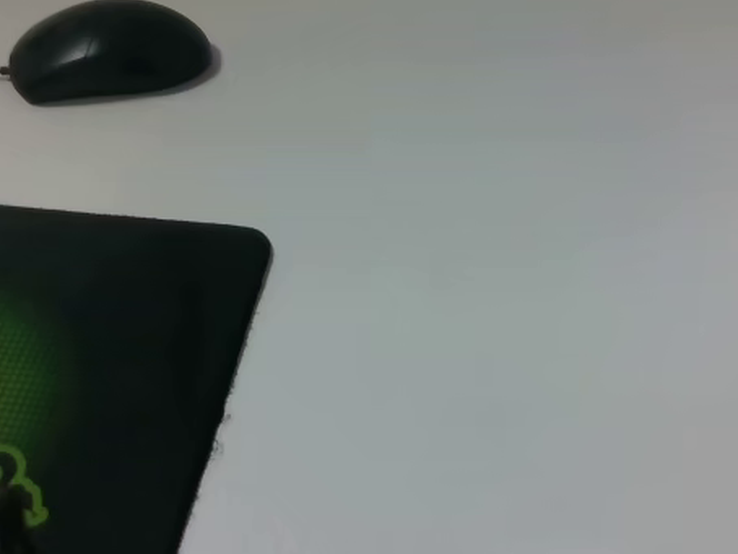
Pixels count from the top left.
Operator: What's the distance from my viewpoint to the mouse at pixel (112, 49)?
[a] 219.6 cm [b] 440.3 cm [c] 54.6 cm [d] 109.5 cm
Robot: [c]
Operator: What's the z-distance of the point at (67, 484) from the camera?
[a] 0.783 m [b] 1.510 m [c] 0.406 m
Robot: [c]
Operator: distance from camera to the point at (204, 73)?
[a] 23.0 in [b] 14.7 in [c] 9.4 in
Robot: [a]
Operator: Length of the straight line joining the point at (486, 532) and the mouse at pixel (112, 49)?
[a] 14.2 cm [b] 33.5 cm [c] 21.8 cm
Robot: [b]
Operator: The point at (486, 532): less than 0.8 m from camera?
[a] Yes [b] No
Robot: [a]
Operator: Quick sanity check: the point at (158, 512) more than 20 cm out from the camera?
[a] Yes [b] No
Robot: [a]
